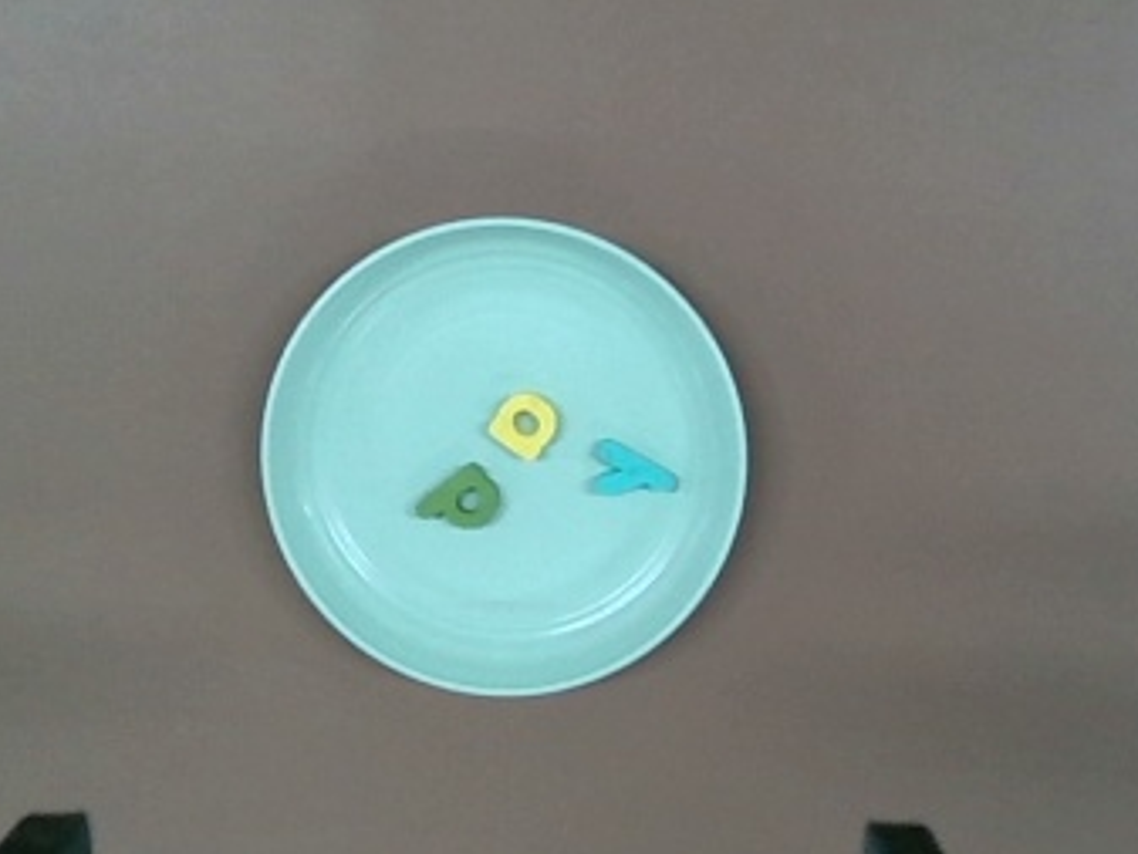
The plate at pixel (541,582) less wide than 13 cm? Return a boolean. False
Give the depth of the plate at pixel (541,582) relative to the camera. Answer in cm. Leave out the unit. 56.0
